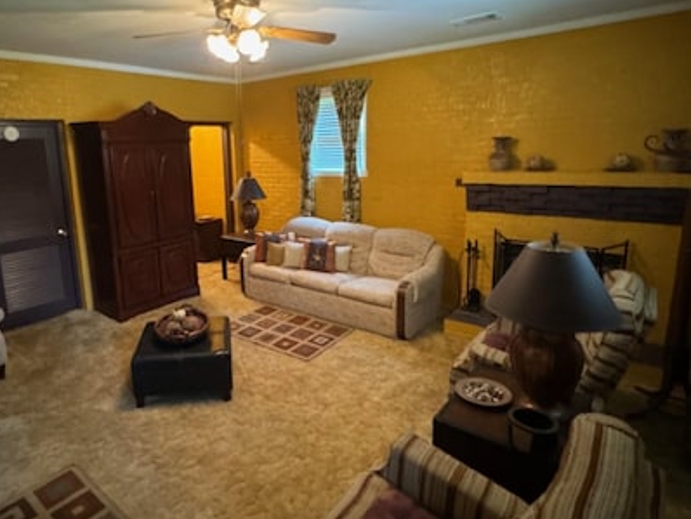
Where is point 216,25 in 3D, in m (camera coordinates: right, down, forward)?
(-1.05, -1.88, 3.30)

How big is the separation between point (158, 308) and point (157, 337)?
187 cm

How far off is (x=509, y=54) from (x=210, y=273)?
461 centimetres

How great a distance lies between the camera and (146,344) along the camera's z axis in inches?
127

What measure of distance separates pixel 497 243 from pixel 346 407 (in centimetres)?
232

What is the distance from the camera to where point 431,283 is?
4752 mm

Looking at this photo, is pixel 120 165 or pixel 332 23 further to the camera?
pixel 120 165

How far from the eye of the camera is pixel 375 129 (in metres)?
5.34

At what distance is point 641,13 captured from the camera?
390 cm

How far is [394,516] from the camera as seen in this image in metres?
1.79

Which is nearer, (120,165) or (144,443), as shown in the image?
(144,443)

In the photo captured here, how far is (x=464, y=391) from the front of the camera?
93.4 inches

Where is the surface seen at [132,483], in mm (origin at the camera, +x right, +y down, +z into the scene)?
(-1245, 1292, 2460)

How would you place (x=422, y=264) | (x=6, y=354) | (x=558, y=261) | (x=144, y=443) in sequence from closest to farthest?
(x=558, y=261) → (x=144, y=443) → (x=6, y=354) → (x=422, y=264)

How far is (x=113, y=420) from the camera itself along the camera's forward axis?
9.70 ft

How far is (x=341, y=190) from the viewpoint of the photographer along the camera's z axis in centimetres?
580

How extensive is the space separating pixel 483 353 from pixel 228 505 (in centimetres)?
181

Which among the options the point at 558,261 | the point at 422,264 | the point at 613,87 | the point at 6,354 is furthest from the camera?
the point at 422,264

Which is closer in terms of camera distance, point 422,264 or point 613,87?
point 613,87

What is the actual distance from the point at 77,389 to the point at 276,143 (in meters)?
4.13

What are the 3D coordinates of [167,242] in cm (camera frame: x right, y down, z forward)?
(-214, -21, 495)

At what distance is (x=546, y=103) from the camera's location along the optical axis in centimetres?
441

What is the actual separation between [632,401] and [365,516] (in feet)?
8.82
